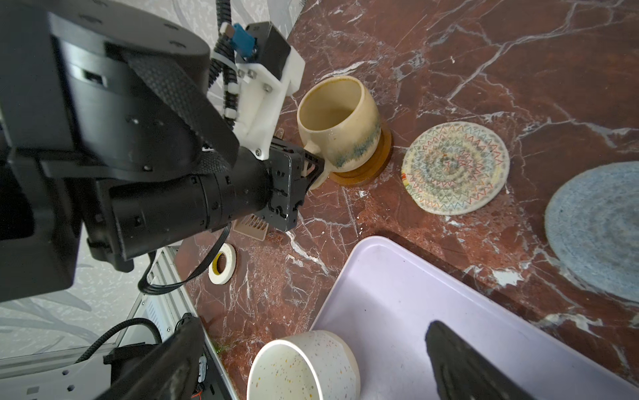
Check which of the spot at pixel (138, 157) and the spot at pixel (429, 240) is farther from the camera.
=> The spot at pixel (429, 240)
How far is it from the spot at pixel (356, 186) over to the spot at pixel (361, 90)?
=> 0.126m
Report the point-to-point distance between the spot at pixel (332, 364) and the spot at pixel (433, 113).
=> 0.299m
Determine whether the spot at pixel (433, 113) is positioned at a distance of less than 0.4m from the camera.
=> Yes
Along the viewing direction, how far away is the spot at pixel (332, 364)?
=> 0.211m
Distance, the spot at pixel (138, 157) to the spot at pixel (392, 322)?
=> 0.269m
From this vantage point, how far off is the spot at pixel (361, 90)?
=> 0.243m
